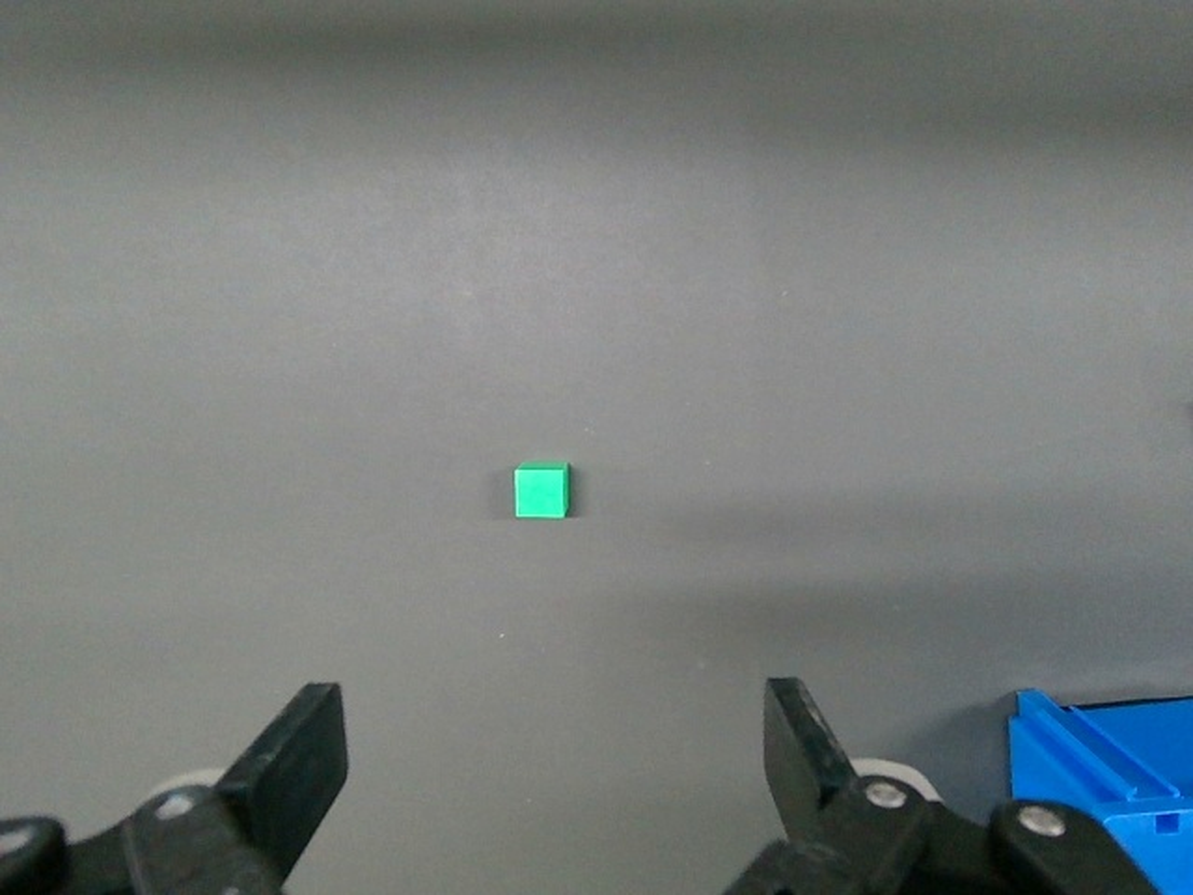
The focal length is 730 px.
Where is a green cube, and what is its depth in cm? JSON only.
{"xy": [543, 489], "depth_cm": 53.2}
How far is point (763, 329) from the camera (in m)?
0.53
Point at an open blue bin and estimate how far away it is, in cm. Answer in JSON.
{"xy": [1100, 785], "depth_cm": 45.2}
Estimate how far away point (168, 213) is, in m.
0.54
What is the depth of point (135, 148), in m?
0.53
